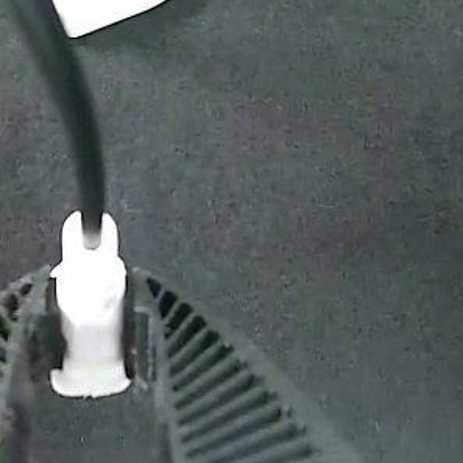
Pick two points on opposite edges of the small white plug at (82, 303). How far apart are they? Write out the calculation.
Actual size ≈ 1.2 cm
Edge pixels: (58, 303), (123, 303)
Apparent size = 123 − 58 = 65 px
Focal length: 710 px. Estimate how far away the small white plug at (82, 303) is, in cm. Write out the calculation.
Distance = focal length × actual size / apparent size = 710 × 1.2 / 65 = 13.1 cm
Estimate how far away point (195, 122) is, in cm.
25.3
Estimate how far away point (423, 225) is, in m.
0.231
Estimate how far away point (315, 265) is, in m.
0.234
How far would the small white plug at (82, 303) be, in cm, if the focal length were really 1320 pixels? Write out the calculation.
Distance = focal length × actual size / apparent size = 1320 × 1.2 / 65 = 24.4 cm
